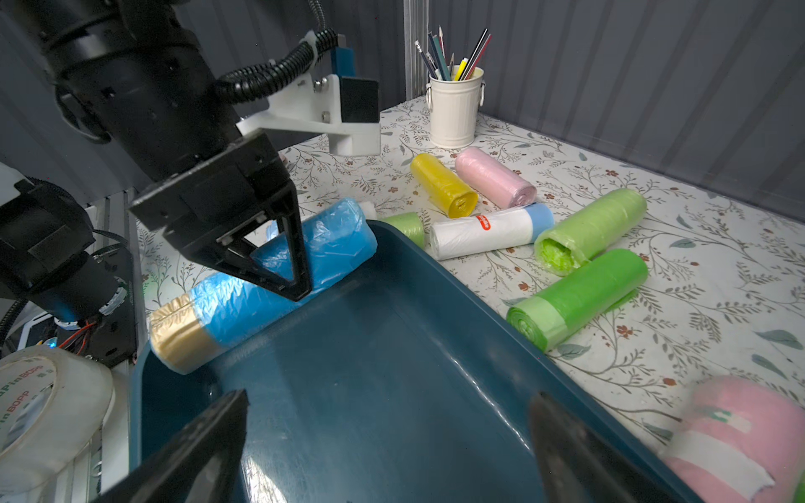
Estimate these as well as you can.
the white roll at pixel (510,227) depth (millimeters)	341
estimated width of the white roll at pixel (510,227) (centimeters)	4.1
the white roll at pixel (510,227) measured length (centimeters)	15.0
